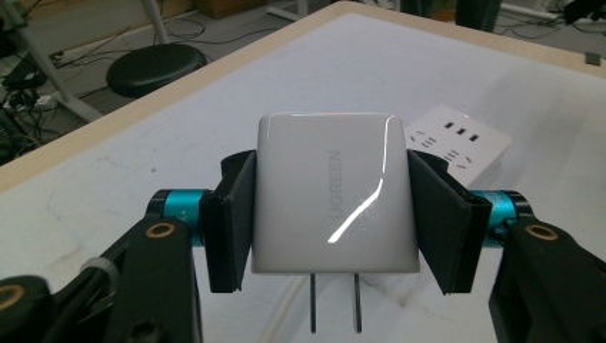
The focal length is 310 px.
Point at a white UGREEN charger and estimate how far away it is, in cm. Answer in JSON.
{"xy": [335, 219], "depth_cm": 9.7}
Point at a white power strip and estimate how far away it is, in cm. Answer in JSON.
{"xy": [445, 135], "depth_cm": 32.3}
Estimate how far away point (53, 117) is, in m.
1.625
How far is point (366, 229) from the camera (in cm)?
9.6
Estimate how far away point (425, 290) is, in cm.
23.5
